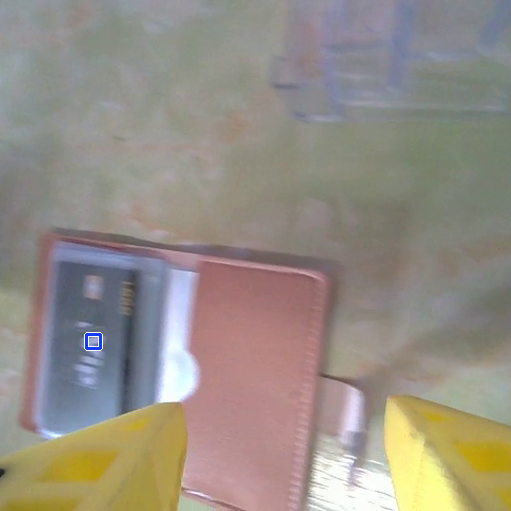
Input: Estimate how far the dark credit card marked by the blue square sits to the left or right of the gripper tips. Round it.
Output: 9 cm left, more or less.
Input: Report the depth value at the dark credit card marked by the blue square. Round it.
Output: Around 19 cm.
